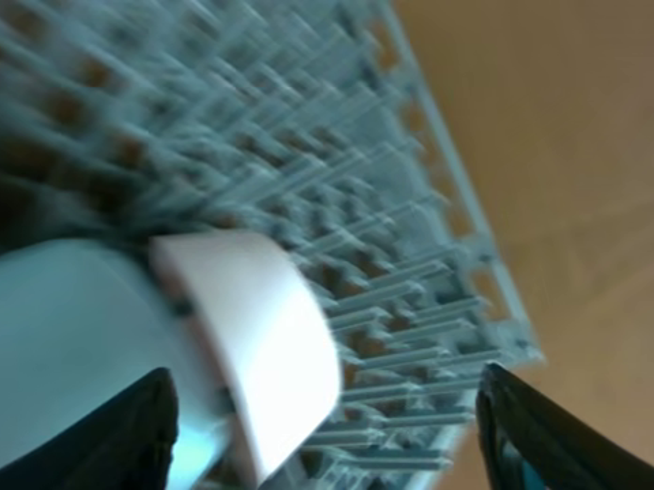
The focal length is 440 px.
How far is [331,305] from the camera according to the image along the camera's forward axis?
1.227ft

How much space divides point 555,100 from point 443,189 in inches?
5.81

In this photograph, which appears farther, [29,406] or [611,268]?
[611,268]

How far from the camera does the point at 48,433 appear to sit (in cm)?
12.2

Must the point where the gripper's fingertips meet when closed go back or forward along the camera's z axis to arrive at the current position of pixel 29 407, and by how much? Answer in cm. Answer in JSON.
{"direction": "forward", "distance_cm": 2.7}

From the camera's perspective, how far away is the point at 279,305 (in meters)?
0.191

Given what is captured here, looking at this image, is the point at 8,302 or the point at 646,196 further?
the point at 646,196

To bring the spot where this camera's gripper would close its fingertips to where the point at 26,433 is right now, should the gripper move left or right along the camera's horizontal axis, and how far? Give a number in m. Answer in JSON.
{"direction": "left", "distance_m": 0.081}

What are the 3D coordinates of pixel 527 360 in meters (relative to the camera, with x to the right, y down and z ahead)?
(0.207, 0.119, 0.458)

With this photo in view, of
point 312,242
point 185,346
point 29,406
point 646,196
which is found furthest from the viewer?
point 646,196

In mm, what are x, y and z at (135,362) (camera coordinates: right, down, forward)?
(-63, 39, 144)

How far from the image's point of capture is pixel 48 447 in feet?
0.211

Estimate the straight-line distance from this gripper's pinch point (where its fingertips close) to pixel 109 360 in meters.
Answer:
0.081

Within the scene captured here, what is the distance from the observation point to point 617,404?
1.596 feet

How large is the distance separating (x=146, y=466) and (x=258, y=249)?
0.129 m

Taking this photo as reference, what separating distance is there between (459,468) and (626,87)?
0.423 metres

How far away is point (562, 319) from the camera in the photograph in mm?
503

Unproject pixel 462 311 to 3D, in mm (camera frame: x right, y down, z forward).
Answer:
(143, 70, 470)

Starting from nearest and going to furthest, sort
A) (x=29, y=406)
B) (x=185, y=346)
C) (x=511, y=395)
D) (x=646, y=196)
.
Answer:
(x=511, y=395), (x=29, y=406), (x=185, y=346), (x=646, y=196)

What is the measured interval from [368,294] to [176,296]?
257 millimetres

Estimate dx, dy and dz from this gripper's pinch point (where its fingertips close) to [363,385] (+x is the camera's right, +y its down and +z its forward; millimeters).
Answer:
(32, 82, 272)

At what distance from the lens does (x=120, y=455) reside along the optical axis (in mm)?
73

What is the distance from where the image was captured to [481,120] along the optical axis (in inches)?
20.02

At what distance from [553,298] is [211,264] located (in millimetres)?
443

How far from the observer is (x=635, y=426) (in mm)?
481

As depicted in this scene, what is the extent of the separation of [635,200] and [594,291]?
4.07 inches

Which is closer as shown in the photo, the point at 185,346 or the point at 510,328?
the point at 185,346
